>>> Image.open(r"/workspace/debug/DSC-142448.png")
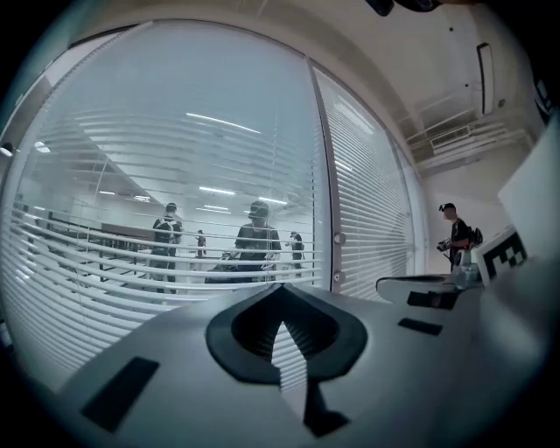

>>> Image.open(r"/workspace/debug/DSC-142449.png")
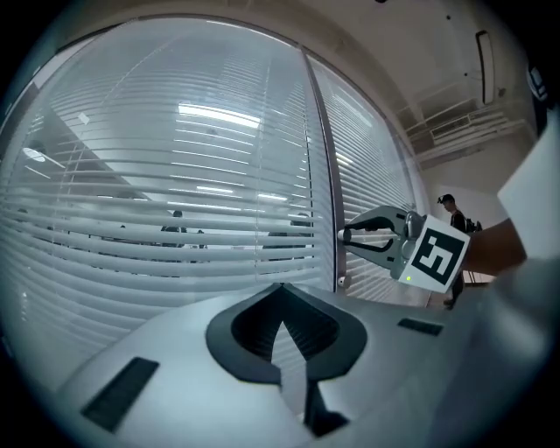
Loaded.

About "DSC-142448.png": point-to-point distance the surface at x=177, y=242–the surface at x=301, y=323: 21.2 cm
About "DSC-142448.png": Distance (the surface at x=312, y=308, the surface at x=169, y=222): 23.4 cm
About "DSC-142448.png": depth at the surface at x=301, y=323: 8.0 cm
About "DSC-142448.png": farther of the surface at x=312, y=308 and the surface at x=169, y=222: the surface at x=169, y=222
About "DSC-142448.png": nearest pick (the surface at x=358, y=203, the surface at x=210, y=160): the surface at x=210, y=160
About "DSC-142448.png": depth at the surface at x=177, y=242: 18.1 cm
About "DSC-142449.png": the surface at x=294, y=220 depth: 24.0 cm
